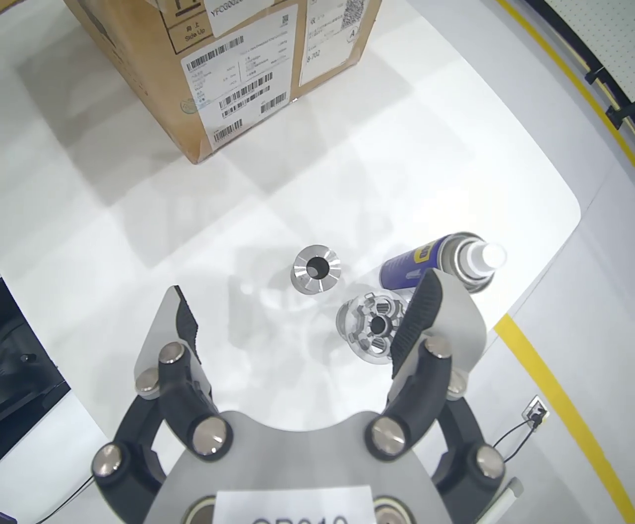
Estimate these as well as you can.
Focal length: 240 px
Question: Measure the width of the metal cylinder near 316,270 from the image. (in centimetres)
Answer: 4.0cm

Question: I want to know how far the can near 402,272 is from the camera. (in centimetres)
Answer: 19.9cm

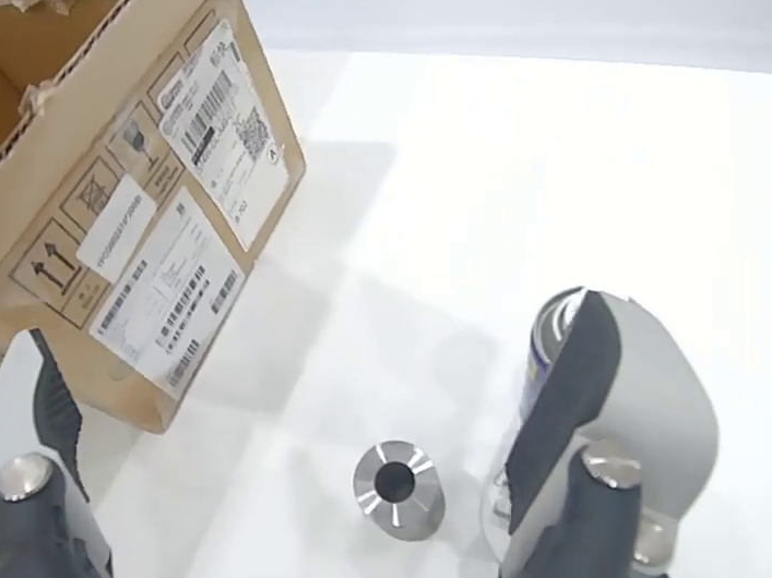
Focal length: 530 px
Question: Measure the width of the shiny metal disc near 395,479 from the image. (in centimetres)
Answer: 3.7cm

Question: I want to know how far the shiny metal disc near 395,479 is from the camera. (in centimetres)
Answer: 23.8cm

